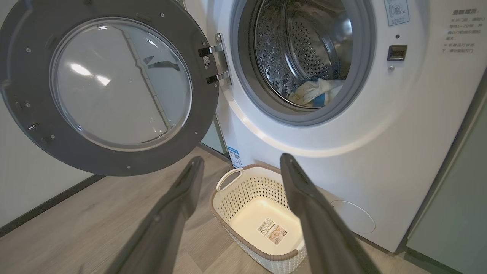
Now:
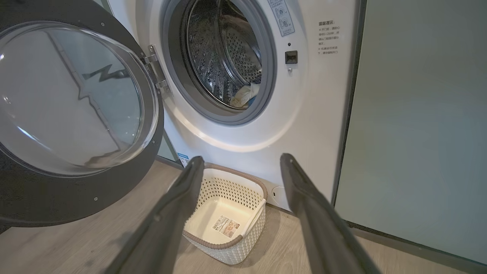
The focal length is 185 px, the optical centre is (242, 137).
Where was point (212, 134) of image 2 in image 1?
[269, 132]
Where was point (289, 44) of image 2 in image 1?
[397, 36]
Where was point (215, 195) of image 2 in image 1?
[262, 195]
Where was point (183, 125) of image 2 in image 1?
[240, 119]
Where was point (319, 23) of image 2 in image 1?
[454, 12]
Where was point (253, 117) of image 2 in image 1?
[327, 119]
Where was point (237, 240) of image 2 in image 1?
[292, 255]
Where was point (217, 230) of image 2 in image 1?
[262, 233]
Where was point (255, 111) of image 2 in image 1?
[330, 112]
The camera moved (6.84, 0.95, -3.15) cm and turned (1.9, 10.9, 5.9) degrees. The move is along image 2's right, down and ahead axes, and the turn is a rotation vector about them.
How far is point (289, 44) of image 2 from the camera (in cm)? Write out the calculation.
In image 1: (397, 36)
Lens distortion: too large to triangulate
Estimated depth ≈ 31.1 cm
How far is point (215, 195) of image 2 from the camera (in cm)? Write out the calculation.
In image 1: (262, 195)
Lens distortion: small
Without the rotation = (262, 195) rotated by (-1.9, -10.9, -5.9) degrees = (233, 201)
Disparity in x = 233 - 215 = 18 px
Pixels from centre = 233 - 242 = -9 px
Depth = (focal length * move right - pixels from centre * move ahead) / disparity = (185 * 6.84 - (-9) * (-3.15)) / 18 = (1265.4 - 28.35) / 18 = 1237.05 / 18 = 68.7 cm
